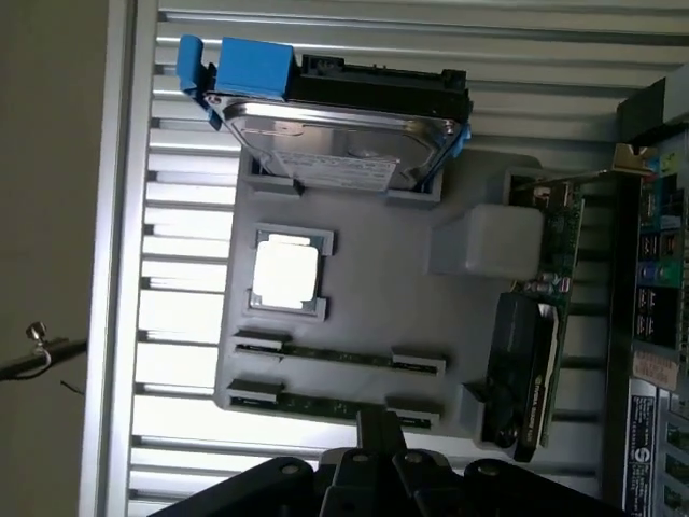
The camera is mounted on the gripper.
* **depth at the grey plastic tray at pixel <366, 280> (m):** 0.305
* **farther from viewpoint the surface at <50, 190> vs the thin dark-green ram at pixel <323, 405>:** surface at <50, 190>
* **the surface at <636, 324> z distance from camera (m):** 0.288
